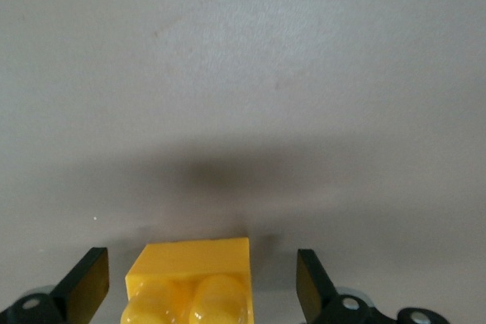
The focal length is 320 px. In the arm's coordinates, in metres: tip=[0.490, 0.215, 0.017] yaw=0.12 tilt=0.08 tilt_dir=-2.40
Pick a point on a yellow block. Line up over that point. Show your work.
Yellow block: pixel (183, 284)
Where the gripper would land: (205, 248)
Offset right in the image ≈ -0.009 m
Offset up in the image ≈ -0.010 m
Image right, in the arm's axes = (cos(yaw), sin(yaw)) = (cos(0.12), sin(0.12)) = (0.993, 0.120)
Image up, in the arm's axes = (-sin(yaw), cos(yaw)) = (-0.120, 0.993)
Move = offset right × image right + offset up × image up = -0.009 × (0.993, 0.120) + (-0.010) × (-0.120, 0.993) = (-0.008, -0.011) m
Target = tip + move = (0.490, 0.215) + (-0.008, -0.011) = (0.482, 0.204) m
Length of the move = √((-0.008)² + (-0.011)²) = 0.014 m
Lined up to begin with (within 0.02 m)? 0.014 < 0.02, so yes
